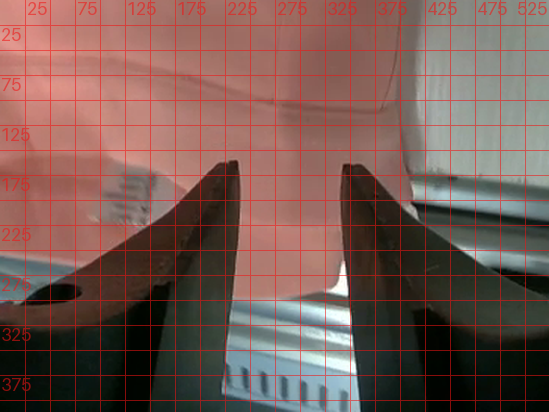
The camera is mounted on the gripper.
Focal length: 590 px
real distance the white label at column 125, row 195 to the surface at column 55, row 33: 7.5 centimetres
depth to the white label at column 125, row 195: 25.8 centimetres
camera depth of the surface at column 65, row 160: 26.8 centimetres
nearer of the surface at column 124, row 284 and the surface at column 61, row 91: The surface at column 124, row 284
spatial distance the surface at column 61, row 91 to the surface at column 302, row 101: 11.0 centimetres
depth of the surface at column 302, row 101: 22.0 centimetres
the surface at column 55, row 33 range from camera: 23.6 centimetres
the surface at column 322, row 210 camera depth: 23.4 centimetres
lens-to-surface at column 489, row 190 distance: 24.1 centimetres
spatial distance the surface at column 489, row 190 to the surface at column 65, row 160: 19.3 centimetres
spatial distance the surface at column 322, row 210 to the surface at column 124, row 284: 16.3 centimetres
